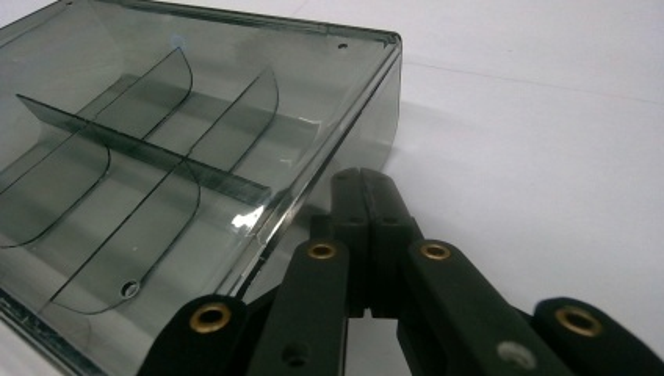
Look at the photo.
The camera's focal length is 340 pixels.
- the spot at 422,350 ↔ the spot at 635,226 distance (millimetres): 104
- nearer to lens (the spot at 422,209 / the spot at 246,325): spot at 246,325
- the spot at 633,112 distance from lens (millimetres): 146
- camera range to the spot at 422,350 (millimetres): 64
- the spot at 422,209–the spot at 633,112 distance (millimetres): 105
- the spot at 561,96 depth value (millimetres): 157
